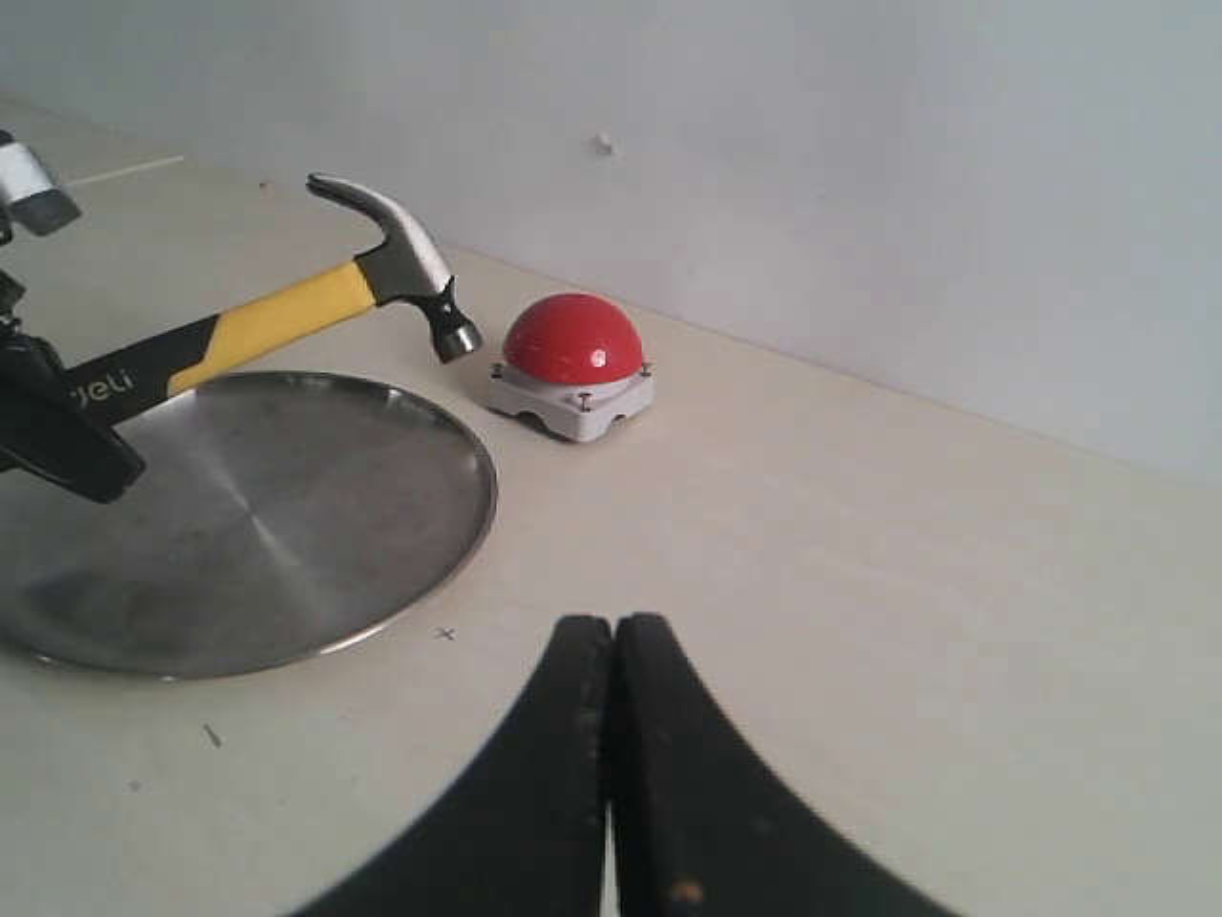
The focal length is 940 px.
### What is the camera-frame offset (left/right, up/down, forward/back) of the hammer near [117, 386] relative to the red button near [575, 339]? I need it in mm.
181 mm to the left, 37 mm down and 192 mm back

### Hey, can you tell me if the red button is wider than 60 mm? Answer yes or no.
Yes

